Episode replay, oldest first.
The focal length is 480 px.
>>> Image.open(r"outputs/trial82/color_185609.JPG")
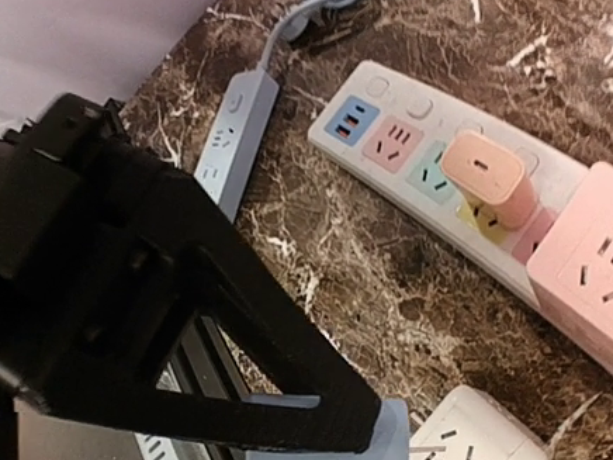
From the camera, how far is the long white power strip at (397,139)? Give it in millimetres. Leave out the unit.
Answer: 308
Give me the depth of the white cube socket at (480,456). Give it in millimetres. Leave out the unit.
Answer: 186
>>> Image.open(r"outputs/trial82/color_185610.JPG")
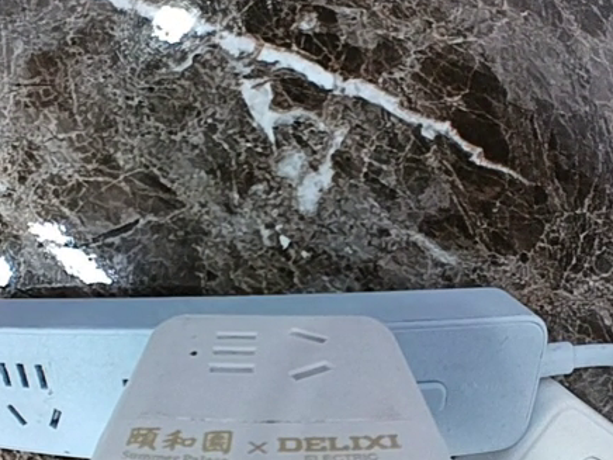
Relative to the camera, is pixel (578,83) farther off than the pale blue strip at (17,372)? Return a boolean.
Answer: True
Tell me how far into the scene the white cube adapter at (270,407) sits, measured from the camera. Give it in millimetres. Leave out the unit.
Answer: 71
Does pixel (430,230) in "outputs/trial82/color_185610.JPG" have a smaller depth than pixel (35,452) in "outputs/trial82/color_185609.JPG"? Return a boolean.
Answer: True
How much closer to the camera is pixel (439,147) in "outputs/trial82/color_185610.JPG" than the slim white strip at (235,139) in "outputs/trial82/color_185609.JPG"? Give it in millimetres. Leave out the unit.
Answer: 264
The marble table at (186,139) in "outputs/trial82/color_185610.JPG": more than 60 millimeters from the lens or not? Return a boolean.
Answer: True
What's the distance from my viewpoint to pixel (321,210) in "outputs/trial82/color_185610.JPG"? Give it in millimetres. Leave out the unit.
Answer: 142
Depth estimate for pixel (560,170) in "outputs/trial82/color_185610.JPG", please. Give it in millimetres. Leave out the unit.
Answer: 143
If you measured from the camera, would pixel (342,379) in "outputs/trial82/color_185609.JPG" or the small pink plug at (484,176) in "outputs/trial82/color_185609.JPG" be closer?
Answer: pixel (342,379) in "outputs/trial82/color_185609.JPG"
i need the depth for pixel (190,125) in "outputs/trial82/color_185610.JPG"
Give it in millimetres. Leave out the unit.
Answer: 139
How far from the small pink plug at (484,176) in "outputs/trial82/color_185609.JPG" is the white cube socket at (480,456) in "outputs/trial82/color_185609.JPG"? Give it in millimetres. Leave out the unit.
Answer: 128
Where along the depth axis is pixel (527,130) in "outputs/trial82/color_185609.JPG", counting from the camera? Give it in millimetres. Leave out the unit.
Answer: 291
